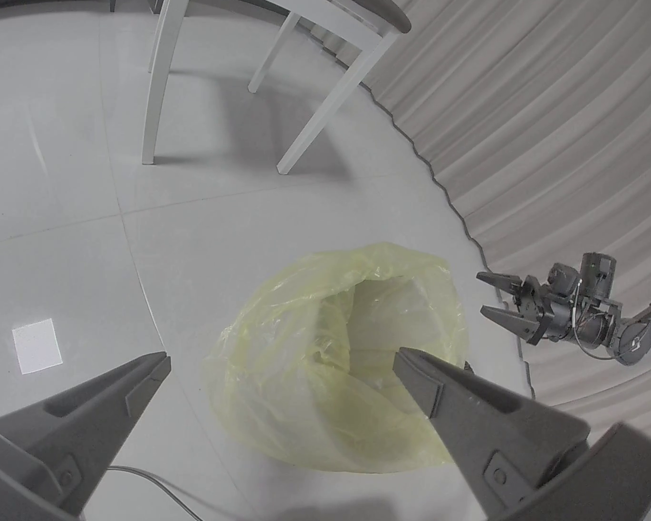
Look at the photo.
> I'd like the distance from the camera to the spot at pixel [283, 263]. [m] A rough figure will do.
0.50 m
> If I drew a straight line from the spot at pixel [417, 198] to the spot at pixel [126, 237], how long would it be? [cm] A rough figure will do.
111 cm
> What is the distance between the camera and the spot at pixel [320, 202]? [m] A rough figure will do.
0.65 m
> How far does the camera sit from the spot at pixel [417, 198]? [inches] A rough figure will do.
43 in
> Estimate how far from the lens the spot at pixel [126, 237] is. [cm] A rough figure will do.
32 cm
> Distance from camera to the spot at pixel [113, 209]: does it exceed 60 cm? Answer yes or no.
No
